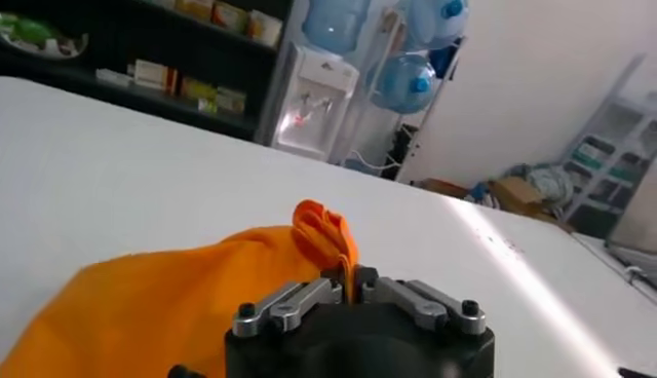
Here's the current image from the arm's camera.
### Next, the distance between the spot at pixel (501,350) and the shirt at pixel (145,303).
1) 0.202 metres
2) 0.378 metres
2

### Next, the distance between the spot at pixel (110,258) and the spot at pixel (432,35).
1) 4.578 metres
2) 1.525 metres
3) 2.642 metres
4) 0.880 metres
2

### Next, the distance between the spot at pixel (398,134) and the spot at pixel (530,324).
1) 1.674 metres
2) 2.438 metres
1

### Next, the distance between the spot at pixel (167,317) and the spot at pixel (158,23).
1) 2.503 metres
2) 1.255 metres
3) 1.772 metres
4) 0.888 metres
3

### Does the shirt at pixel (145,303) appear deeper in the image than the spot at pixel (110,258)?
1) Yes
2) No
2

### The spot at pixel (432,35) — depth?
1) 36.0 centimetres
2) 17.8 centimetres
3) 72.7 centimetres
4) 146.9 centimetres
4

